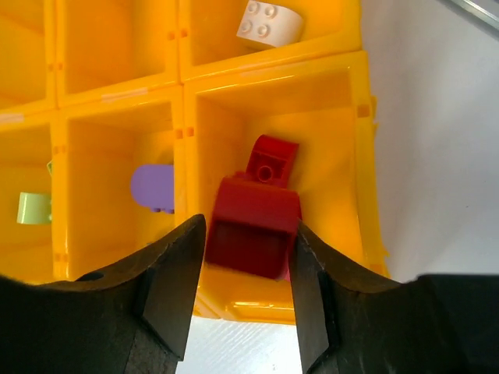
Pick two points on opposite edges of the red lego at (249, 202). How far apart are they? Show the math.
True size ≈ 4.3 cm
Endpoints: (217, 195), (300, 214)
Apparent size = sqrt((300 - 217)^2 + (214 - 195)^2) = 85 px
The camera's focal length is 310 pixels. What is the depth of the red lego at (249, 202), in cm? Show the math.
Distance = focal length * true size / apparent size = 310 * 4.3 / 85 = 15.7 cm
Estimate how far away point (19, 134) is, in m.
0.284
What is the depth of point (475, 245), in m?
0.213
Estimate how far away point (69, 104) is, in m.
0.245
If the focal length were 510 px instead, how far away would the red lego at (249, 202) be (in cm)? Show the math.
Distance = focal length * true size / apparent size = 510 * 4.3 / 85 = 25.8 cm
